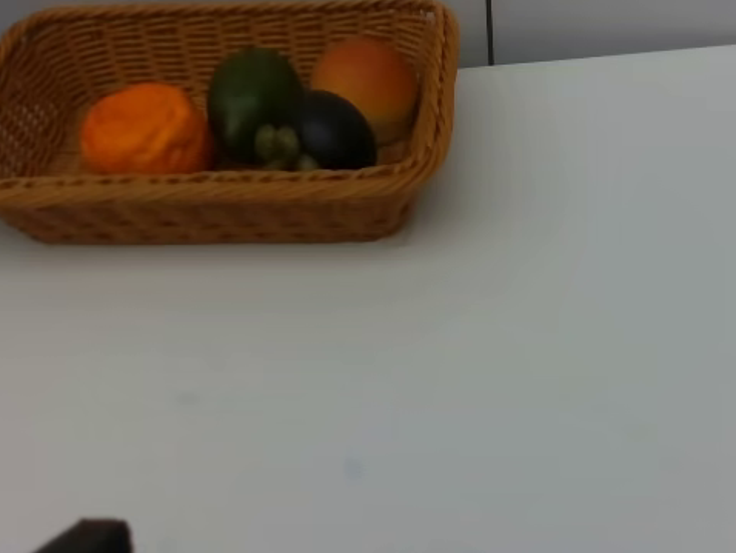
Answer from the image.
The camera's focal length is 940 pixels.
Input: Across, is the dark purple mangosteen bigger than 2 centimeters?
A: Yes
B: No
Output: A
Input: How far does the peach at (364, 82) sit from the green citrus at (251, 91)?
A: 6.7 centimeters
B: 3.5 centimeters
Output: A
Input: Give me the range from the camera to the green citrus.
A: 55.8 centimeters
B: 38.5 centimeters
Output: A
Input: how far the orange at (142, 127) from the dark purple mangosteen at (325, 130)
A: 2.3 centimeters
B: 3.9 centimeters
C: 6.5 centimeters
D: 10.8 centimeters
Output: D
